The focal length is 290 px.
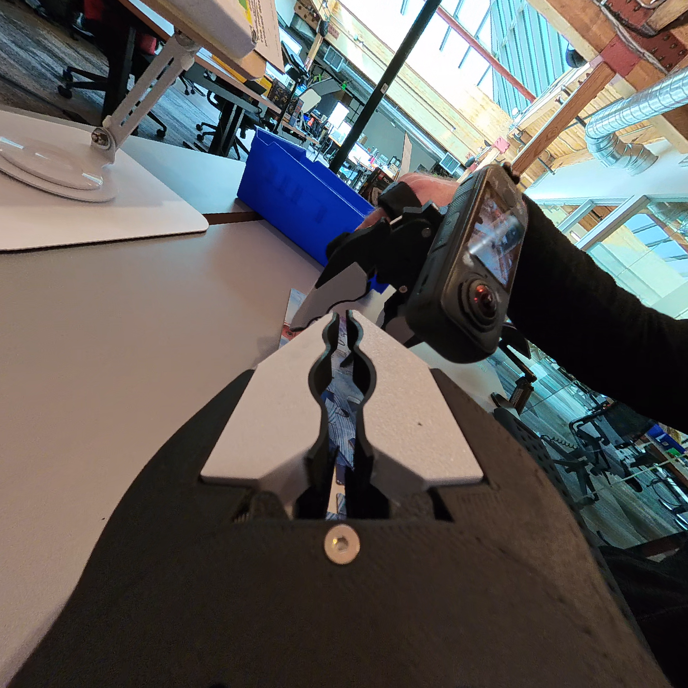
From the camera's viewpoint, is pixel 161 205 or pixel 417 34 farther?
pixel 417 34

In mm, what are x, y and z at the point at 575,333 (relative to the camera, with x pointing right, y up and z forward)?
(222, 10, 276)

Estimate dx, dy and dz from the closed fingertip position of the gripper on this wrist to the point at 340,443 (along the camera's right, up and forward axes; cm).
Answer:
(-0.3, -9.5, 7.8)

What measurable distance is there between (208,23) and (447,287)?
0.278 m

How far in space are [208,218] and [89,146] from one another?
0.393 ft

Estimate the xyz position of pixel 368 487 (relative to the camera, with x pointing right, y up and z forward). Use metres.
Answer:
(0.019, -0.107, 0.215)

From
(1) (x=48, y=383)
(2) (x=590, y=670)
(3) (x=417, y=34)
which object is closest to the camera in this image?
(2) (x=590, y=670)

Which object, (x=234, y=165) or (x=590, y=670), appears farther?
(x=234, y=165)

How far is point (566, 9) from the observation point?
2.705 m

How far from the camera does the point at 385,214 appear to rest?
0.223 metres

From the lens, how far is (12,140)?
8.85 inches

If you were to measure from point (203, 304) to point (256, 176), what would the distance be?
0.294 meters

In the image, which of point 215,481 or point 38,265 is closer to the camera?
point 215,481

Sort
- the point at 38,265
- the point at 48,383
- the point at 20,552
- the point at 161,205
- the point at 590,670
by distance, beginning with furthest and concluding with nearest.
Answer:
the point at 161,205, the point at 38,265, the point at 48,383, the point at 20,552, the point at 590,670

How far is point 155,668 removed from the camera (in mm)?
37

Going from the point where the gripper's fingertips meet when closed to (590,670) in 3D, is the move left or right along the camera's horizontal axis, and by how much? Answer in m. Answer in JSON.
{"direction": "right", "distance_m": 0.032}

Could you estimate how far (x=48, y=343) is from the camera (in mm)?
154

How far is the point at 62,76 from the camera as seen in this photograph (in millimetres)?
2111

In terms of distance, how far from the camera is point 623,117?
2755mm

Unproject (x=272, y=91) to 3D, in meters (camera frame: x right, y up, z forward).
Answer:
(-0.596, 2.093, 2.396)

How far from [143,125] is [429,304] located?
3.225 m

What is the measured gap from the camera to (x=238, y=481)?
0.063 m

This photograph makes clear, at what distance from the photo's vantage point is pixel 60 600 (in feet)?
0.331

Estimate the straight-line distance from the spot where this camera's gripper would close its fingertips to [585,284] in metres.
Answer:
0.240

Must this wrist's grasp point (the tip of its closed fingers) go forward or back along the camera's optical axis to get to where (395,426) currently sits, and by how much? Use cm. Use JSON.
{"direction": "back", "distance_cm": 7.7}

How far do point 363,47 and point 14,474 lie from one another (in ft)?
23.304

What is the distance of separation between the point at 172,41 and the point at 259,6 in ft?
0.379
